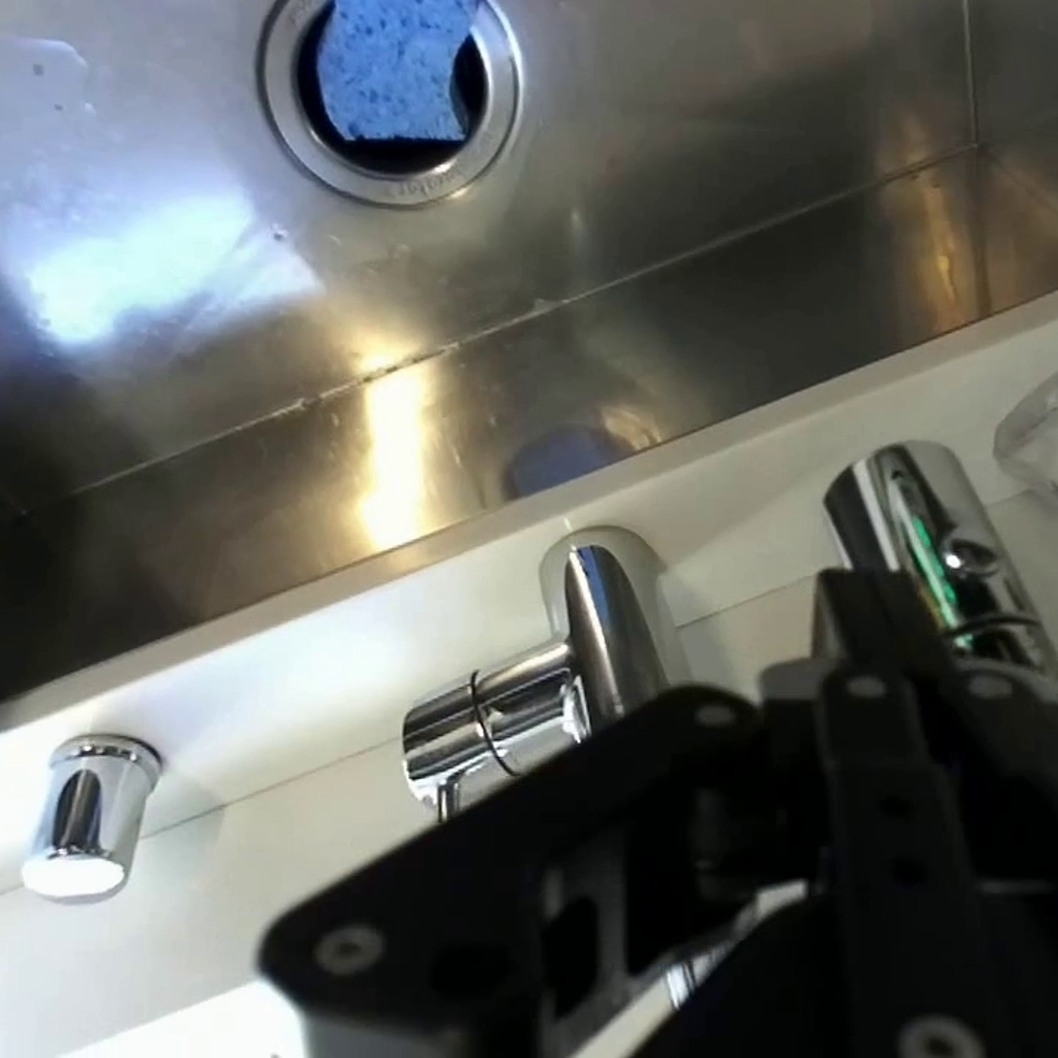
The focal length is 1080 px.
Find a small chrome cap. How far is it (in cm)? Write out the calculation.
Pixel: (94, 816)
Edges: (69, 902), (113, 735)
Apparent span = sqrt((113 - 69)^2 + (902 - 735)^2) = 173 px
Actual span: about 7.2 cm
Depth = focal length * actual span / apparent span = 1080 * 7.2 / 173 = 44.9 cm
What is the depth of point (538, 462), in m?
0.572
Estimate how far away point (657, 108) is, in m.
0.544
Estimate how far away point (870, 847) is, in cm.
9.2
